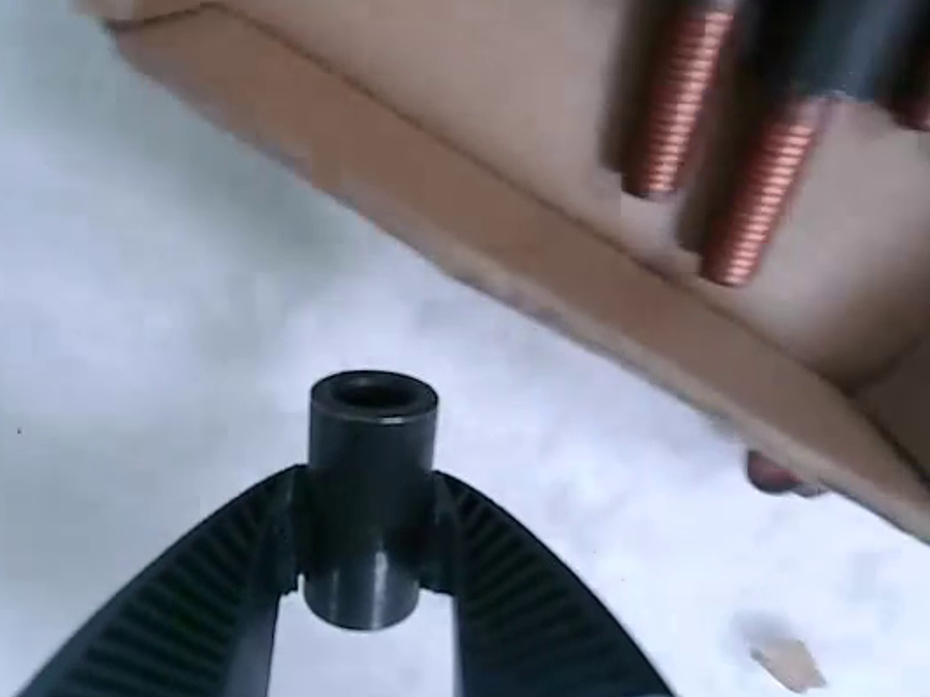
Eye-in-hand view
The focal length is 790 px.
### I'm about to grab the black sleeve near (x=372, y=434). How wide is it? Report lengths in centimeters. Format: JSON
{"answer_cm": 1.9}

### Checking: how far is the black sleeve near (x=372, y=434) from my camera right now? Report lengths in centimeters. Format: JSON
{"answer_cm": 11.4}

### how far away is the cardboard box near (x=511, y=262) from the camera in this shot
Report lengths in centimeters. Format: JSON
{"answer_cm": 10.8}

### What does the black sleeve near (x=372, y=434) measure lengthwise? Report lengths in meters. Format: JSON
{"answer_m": 0.041}

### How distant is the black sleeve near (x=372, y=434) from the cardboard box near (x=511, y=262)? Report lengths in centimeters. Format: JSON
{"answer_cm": 3.1}

